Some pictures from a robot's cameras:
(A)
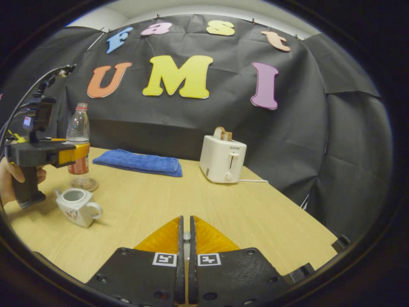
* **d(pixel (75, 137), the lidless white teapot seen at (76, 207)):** 17 centimetres
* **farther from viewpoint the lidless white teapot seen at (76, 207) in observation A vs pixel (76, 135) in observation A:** pixel (76, 135) in observation A
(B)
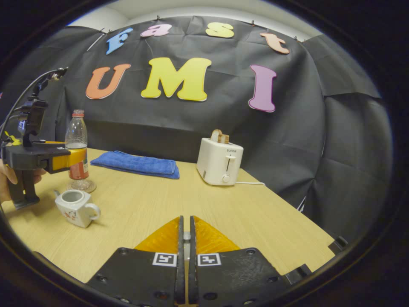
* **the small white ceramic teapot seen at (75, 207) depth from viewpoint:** 12 centimetres
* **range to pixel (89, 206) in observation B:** 15 centimetres
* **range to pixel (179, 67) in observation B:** 60 centimetres
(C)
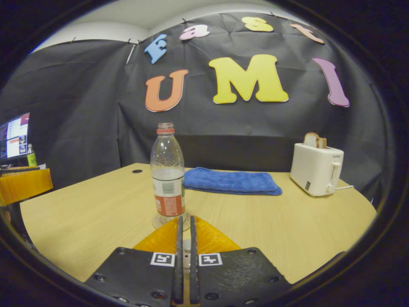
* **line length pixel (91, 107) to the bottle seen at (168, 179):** 105 centimetres
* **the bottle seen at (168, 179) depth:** 21 centimetres
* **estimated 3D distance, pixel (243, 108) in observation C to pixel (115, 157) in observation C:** 86 centimetres
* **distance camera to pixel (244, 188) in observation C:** 40 centimetres
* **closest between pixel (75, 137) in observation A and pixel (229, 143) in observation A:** pixel (75, 137) in observation A
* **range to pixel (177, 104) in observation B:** 64 centimetres
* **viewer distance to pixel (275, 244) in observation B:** 20 centimetres
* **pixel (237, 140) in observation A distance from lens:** 67 centimetres
